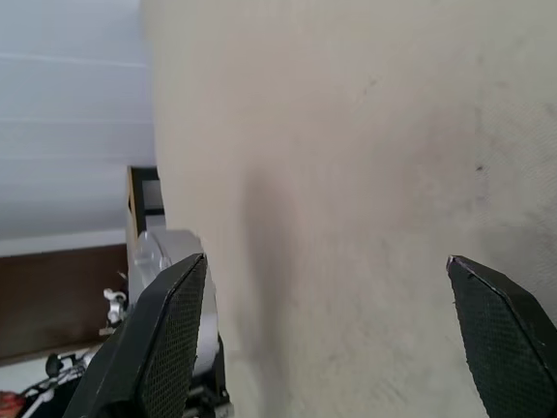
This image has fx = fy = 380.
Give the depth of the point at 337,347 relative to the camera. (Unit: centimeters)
20 centimeters.

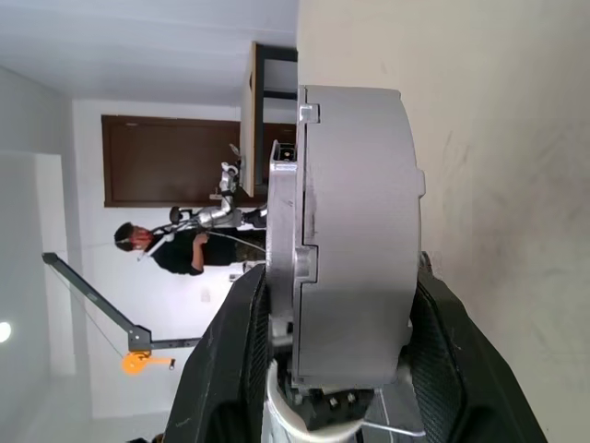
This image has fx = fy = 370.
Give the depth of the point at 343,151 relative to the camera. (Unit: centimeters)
8 centimeters.

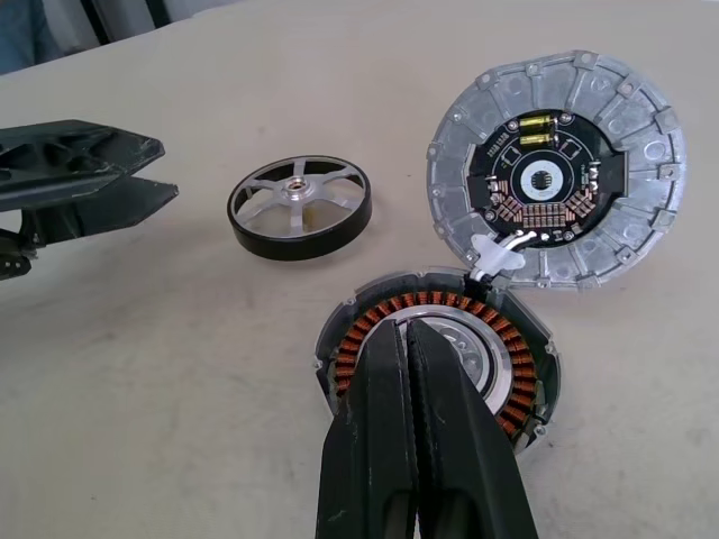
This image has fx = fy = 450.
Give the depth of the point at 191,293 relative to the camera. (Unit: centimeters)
24 centimeters.

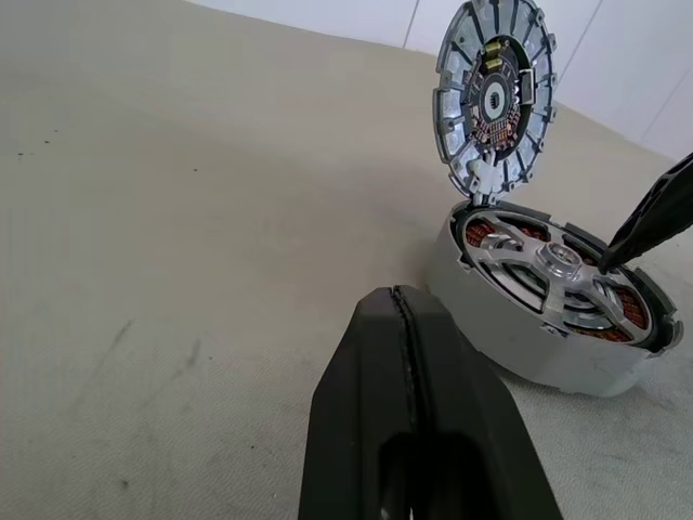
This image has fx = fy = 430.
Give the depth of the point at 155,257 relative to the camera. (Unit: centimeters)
16 centimeters.

